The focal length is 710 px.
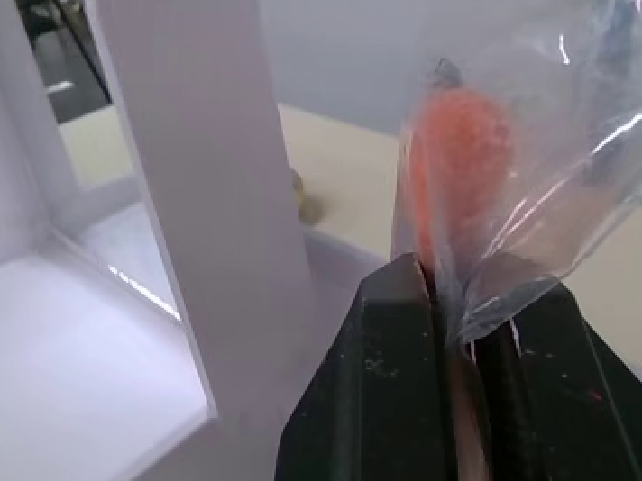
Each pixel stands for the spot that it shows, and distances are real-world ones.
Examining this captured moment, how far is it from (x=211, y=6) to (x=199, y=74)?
1.4 cm

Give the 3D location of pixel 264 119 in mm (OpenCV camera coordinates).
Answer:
(-12, -27, 158)

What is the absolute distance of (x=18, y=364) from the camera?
9.15 inches

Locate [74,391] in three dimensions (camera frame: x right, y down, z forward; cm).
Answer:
(-7.1, 4.4, 21.6)

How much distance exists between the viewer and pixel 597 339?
0.221 ft

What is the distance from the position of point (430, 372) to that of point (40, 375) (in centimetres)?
18.9

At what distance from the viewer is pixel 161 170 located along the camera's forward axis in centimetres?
14.6

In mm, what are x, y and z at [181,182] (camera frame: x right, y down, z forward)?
(-29, -12, 150)

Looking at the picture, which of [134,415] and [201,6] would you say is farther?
[134,415]

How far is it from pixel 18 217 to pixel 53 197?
1.5 cm

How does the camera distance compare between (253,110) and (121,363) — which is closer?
(253,110)

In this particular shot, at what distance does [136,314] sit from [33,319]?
3.7cm

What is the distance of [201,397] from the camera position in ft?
0.67

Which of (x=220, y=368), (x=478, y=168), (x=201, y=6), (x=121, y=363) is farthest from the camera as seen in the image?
(x=121, y=363)

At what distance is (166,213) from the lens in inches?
5.93

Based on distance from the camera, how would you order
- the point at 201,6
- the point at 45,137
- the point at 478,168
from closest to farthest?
the point at 478,168 → the point at 201,6 → the point at 45,137

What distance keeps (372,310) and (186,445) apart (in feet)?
0.39

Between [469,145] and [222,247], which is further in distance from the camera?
[222,247]

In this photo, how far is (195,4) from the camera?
0.14m

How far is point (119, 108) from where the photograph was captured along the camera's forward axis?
0.14 meters

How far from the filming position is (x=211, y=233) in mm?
160

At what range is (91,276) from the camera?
27.4 centimetres

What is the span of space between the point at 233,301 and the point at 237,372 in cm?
2.0
